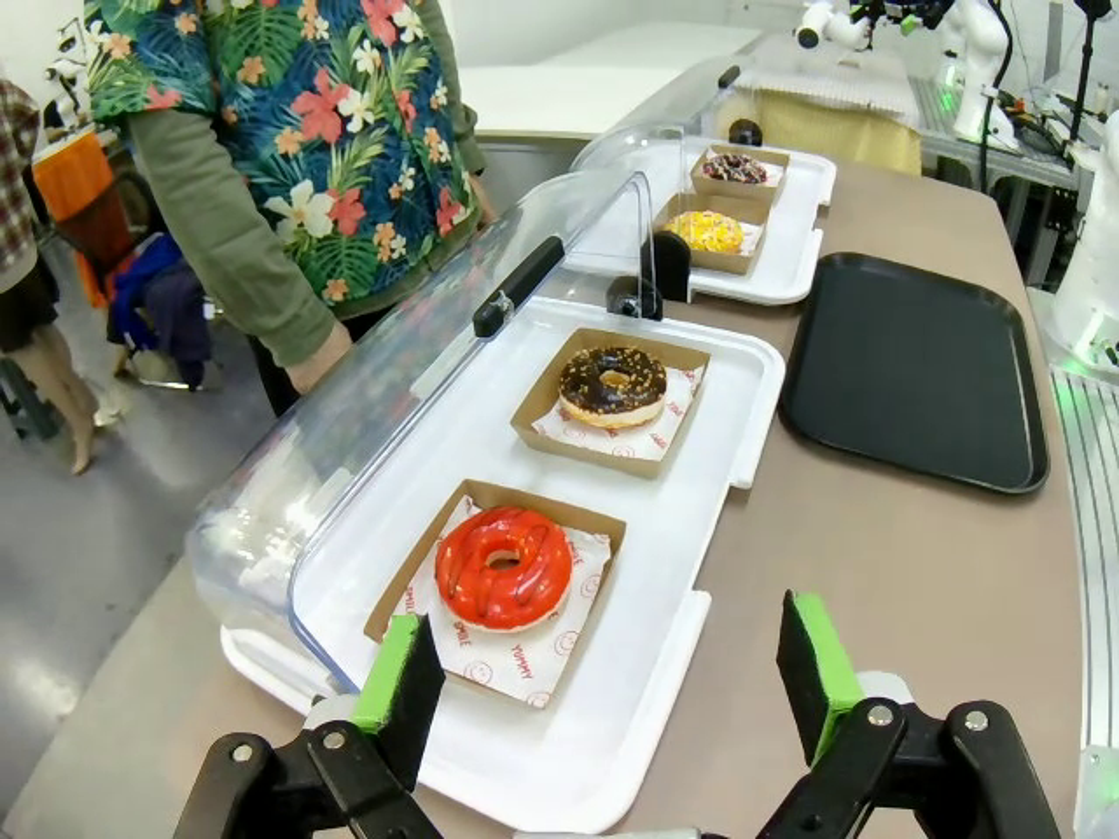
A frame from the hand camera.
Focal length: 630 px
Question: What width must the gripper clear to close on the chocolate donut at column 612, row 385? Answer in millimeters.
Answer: 91mm.

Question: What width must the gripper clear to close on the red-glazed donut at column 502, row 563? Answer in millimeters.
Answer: 93mm.

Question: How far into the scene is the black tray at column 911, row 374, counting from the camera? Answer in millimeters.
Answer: 561mm.

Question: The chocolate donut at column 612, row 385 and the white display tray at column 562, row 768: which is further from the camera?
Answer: The chocolate donut.

